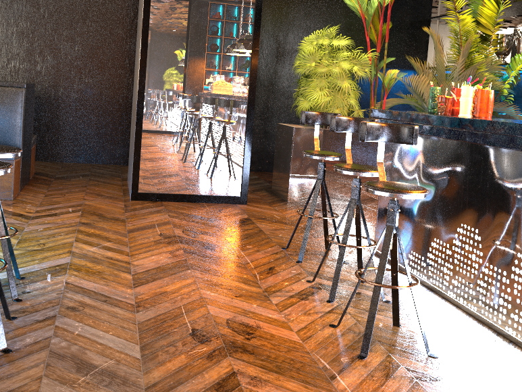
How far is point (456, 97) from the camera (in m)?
4.347
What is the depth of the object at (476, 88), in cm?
431.8
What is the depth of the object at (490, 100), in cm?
420.2
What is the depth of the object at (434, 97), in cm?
440.8
